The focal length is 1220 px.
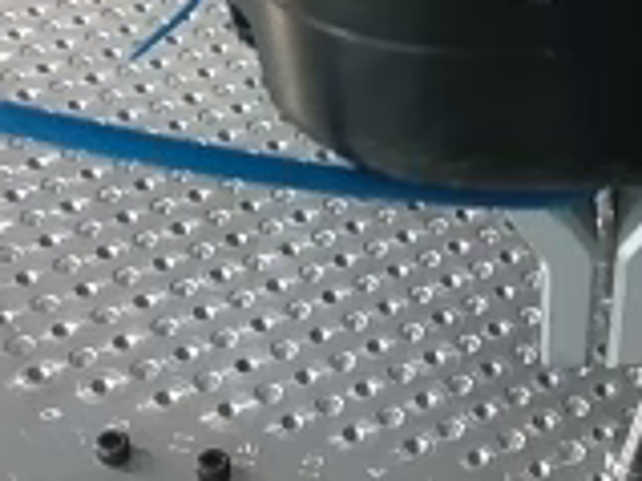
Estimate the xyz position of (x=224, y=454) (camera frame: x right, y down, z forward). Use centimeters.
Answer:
(-2.9, 6.4, 37.5)

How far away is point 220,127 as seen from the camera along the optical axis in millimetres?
511

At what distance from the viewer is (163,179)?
0.483 meters

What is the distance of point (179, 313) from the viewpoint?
0.429 meters

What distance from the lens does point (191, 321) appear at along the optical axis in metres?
0.426

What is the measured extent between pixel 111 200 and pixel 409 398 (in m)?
0.145

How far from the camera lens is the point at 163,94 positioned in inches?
20.62

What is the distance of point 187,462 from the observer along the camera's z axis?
14.99 inches

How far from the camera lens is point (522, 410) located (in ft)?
1.328

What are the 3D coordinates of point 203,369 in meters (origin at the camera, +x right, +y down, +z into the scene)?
(-0.038, 0.042, 0.410)

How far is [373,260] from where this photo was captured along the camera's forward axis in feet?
1.493

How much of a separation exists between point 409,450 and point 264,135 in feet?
0.561

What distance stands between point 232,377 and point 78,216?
96 millimetres

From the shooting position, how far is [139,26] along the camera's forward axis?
1.848 feet

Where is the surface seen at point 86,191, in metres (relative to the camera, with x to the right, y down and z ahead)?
(-0.085, -0.018, 0.474)
